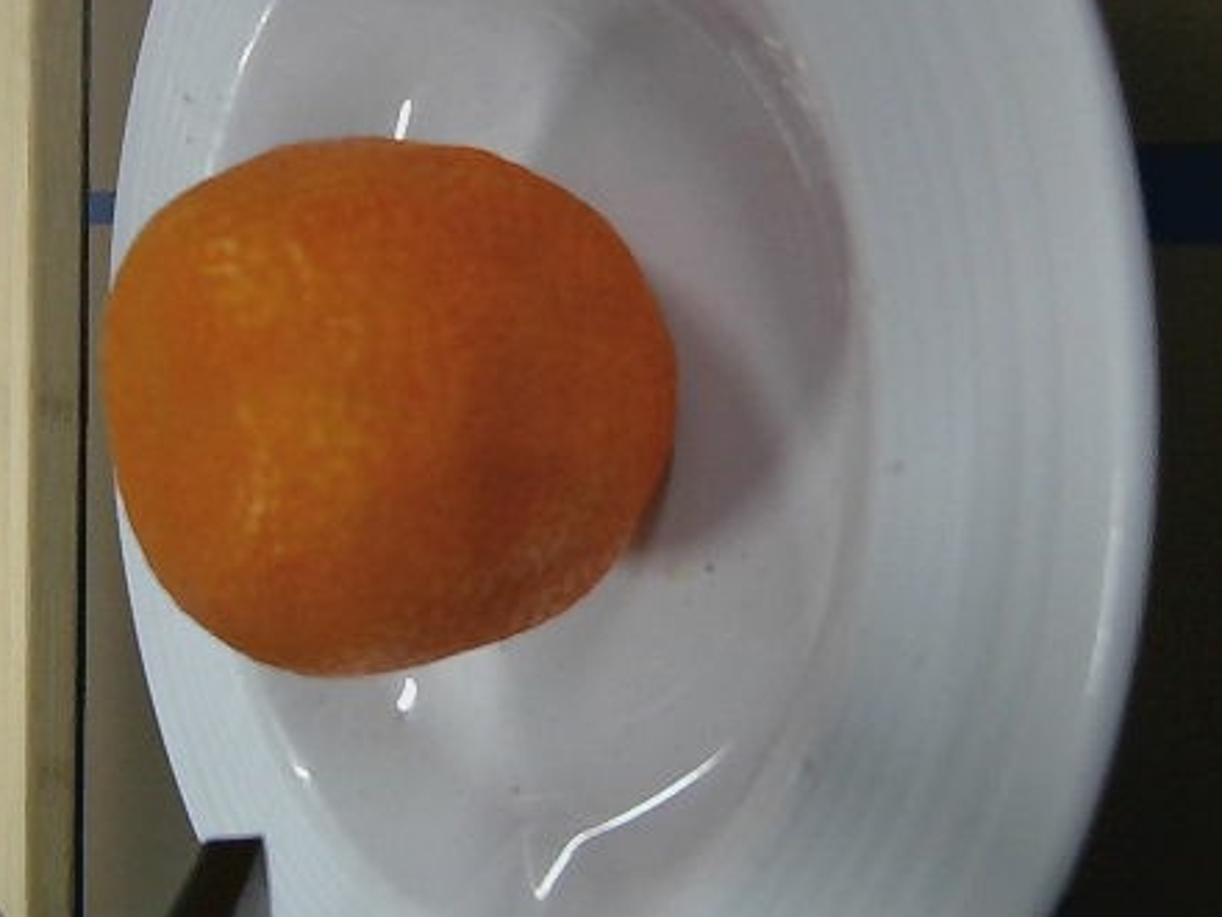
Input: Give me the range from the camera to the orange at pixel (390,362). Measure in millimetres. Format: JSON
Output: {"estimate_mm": 142}
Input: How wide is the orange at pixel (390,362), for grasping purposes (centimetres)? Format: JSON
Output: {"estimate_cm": 7.4}
